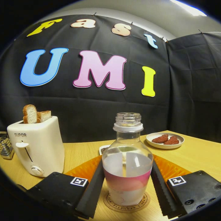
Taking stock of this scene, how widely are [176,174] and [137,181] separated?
1.72 inches

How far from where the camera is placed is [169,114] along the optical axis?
0.922m

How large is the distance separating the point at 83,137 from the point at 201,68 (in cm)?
123.9

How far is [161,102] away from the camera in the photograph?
0.852m

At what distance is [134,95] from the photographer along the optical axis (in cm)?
70.7

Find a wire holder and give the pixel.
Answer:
[3,144]

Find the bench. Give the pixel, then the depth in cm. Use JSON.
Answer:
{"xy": [206, 156], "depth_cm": 21.1}

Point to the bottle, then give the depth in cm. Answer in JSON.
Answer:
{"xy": [127, 162], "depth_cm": 8.7}

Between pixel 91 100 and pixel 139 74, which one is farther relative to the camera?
pixel 139 74

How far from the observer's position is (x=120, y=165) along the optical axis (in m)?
0.087

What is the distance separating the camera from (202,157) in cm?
22.2

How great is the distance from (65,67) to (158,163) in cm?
62.4

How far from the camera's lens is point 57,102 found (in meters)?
0.487

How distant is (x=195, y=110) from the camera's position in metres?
0.693

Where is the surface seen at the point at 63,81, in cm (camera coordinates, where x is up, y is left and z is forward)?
(18.2, 26.4, 49.6)

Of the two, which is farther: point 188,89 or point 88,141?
point 188,89

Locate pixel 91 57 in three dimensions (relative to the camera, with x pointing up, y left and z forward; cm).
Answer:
(38.5, 13.8, 55.1)

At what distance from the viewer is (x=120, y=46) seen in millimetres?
638

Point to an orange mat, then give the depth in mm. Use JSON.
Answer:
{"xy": [172, 169], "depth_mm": 79}

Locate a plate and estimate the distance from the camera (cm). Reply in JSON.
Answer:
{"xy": [165, 141], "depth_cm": 42.8}

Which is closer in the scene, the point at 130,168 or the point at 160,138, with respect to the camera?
the point at 130,168

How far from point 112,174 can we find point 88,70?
59.8 cm

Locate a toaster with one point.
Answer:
[36, 148]
